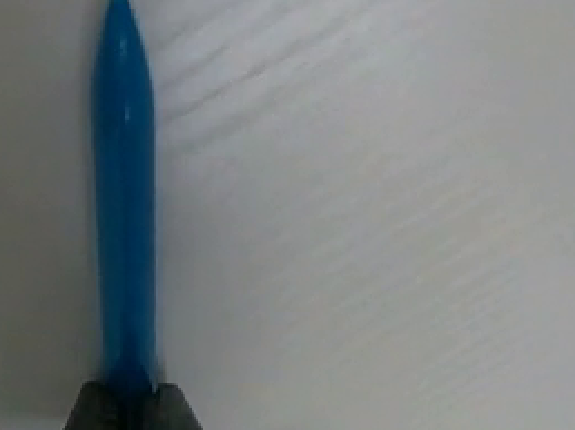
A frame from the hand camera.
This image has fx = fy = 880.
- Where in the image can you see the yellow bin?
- Not found.
- Is the camera more than 2 inches away from the blue pen?
- Yes.
